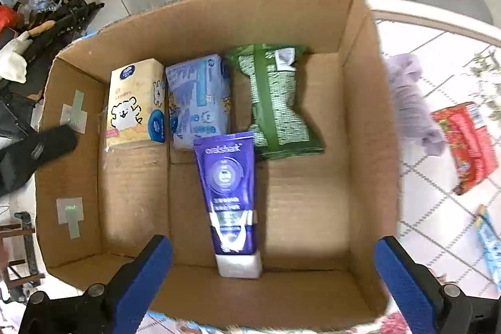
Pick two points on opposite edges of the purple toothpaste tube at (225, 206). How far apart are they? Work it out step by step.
Physical span ≈ 4.6 cm
Edge pixels: (206, 208), (255, 205)
Apparent span = √((255 - 206)² + (208 - 205)²) = 49 px
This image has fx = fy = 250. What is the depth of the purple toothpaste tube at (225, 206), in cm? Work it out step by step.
Depth = focal length × physical span / apparent span = 250 × 4.6 / 49 = 23.5 cm
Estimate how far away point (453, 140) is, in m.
0.226
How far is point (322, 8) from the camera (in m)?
0.175
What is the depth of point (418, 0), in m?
0.545
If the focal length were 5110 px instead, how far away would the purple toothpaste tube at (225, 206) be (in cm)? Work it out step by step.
Depth = focal length × physical span / apparent span = 5110 × 4.6 / 49 = 479.7 cm
